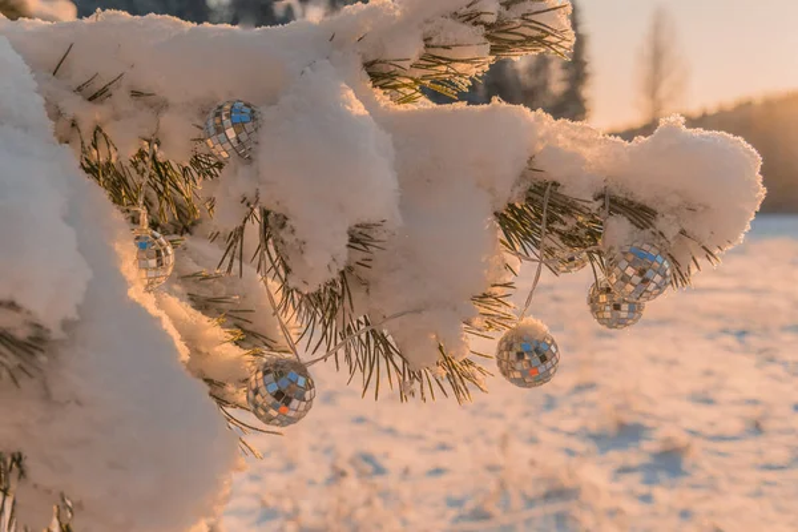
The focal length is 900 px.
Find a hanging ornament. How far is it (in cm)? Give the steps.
Position in the image: (152, 254)
Edges: (142, 208), (157, 286)
Apparent size = √((157 - 142)² + (286 - 208)²) = 79 px
True size ≈ 3.7 cm
Depth = focal length · true size / apparent size = 900 · 3.7 / 79 = 42.2 cm
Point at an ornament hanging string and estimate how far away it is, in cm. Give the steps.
Position in the image: (271, 295)
Edges: (261, 209), (297, 359)
Apparent size = √((297 - 261)² + (359 - 209)²) = 154 px
True size ≈ 6.9 cm
Depth = focal length · true size / apparent size = 900 · 6.9 / 154 = 40.3 cm
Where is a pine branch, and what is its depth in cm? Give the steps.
Position in the image: (583, 230)
Edges: (495, 217), (716, 254)
Apparent size = √((716 - 495)² + (254 - 217)²) = 224 px
True size ≈ 10.5 cm
Depth = focal length · true size / apparent size = 900 · 10.5 / 224 = 42.2 cm
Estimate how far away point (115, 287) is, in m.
0.34
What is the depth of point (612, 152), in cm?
40.8
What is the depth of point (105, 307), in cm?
33.0
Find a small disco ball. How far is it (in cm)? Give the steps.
Position in the image: (281, 391)
Edges: (266, 423), (294, 359)
Apparent size = √((294 - 266)² + (423 - 359)²) = 70 px
True size ≈ 3.2 cm
Depth = focal length · true size / apparent size = 900 · 3.2 / 70 = 41.1 cm
